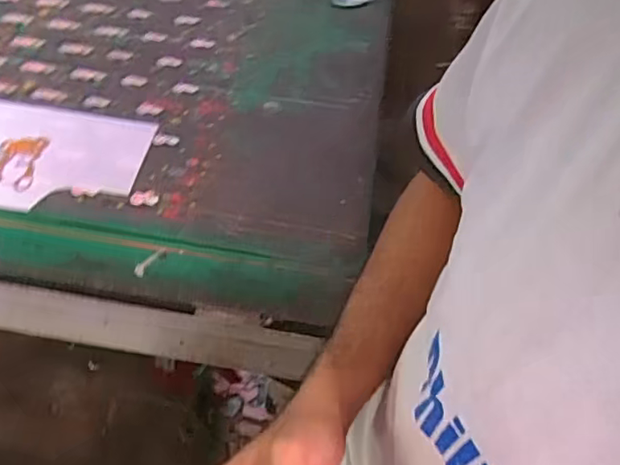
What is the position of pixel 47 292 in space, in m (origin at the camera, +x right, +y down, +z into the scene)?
(-0.287, 0.065, 0.619)

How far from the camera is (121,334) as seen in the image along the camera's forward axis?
2.057 feet

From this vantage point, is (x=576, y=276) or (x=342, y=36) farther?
(x=342, y=36)

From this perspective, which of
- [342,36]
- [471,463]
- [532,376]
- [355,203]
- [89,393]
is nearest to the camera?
[532,376]

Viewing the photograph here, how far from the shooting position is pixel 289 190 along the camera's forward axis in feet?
2.446

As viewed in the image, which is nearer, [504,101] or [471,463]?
[504,101]

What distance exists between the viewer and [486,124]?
0.275 metres

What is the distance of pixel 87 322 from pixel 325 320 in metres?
0.264

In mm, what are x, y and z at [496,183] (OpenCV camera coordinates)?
(82, -21, 262)

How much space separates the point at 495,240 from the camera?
0.256m

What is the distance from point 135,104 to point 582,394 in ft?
2.422

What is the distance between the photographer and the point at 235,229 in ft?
2.313

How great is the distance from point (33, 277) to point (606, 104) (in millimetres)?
623

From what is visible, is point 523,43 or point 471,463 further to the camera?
point 471,463

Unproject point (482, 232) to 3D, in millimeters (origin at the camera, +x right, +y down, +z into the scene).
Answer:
(77, 0, 268)

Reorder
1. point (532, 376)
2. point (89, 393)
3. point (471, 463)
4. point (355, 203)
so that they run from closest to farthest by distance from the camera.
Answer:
point (532, 376), point (471, 463), point (355, 203), point (89, 393)

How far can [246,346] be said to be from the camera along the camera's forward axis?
635mm

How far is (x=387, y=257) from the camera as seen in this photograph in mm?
461

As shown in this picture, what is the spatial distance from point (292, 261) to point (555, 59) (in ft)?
1.608

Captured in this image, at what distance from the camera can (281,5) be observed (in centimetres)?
96.8

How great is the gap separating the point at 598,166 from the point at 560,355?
0.235ft

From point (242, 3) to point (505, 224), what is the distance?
0.828 m

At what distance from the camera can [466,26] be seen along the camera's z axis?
265.4 cm
